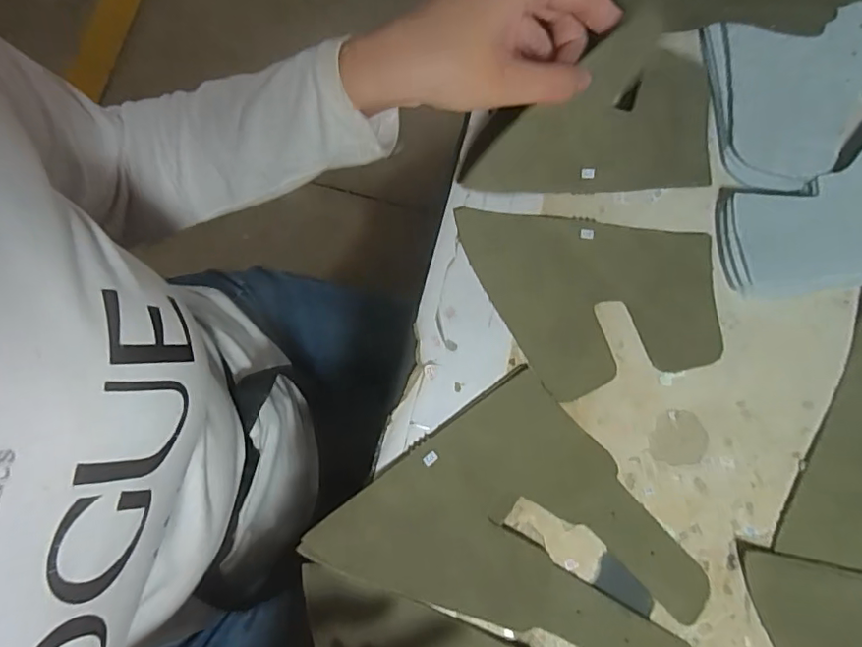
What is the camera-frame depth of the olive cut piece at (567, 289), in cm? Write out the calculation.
Opposite edges: (461, 247), (713, 269)
Actual size across the view ~ 15.0 cm
Size in pixels = sqrt((713 - 461)**2 + (269 - 247)**2) = 253 px
Focal length ~ 550 px
Depth = focal length * actual size / size in pixels = 550 * 15.0 / 253 = 32.6 cm
